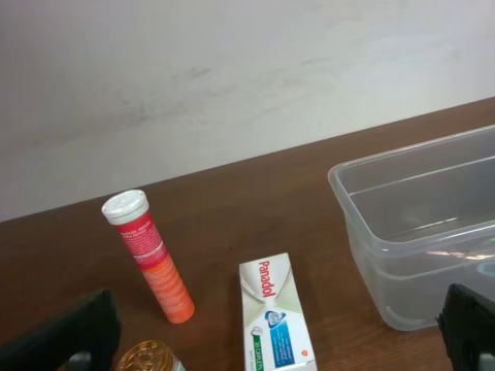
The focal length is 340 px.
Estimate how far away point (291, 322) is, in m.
0.266
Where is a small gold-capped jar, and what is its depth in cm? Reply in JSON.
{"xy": [149, 357], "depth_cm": 23.2}
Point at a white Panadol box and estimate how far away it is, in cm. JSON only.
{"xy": [276, 338], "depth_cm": 25.5}
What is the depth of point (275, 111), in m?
0.602
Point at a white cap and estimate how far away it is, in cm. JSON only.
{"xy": [125, 206], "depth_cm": 25.3}
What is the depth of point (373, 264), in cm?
23.3
